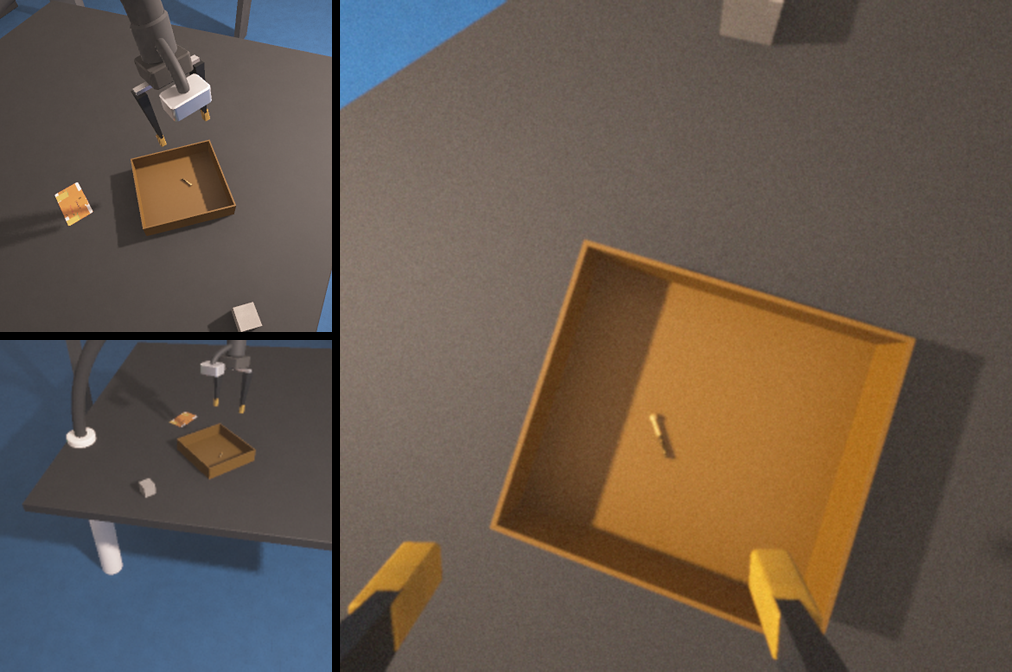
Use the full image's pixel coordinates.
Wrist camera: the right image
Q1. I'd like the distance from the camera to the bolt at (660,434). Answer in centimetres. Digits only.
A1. 25.1

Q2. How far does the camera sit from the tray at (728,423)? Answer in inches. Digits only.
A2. 10.0

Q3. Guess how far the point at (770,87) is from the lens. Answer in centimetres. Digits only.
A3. 26.8

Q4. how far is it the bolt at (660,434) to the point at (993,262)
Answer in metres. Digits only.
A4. 0.210

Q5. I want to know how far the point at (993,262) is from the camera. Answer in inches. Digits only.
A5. 10.3

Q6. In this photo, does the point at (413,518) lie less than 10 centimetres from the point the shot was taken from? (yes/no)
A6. No

